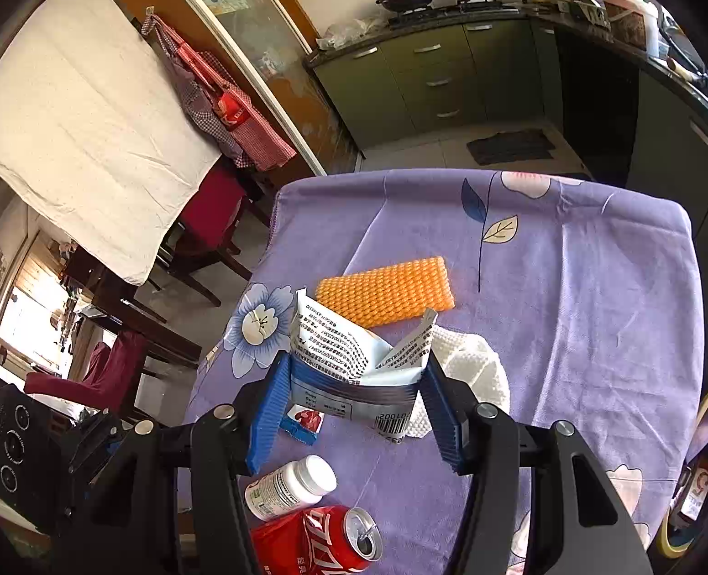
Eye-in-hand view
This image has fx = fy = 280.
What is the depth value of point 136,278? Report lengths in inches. around 27.9 in
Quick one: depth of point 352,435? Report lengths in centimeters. around 24.0 cm
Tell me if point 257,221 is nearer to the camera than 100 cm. no
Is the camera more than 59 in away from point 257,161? no
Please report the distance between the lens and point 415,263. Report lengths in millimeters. around 276 mm
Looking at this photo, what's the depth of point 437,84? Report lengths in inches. around 48.2 in
